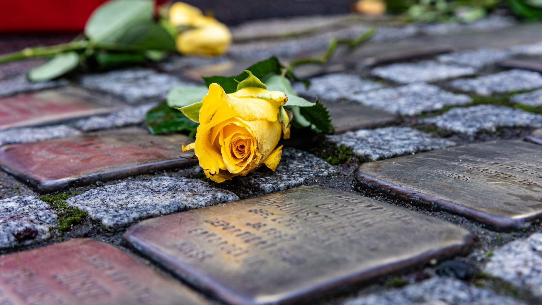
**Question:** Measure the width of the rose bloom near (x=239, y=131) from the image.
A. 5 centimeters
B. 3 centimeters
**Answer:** A

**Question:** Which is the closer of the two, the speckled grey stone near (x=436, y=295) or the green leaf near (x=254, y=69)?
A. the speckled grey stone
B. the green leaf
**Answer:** A

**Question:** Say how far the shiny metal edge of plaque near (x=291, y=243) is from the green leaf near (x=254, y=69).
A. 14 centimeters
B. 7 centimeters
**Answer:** A

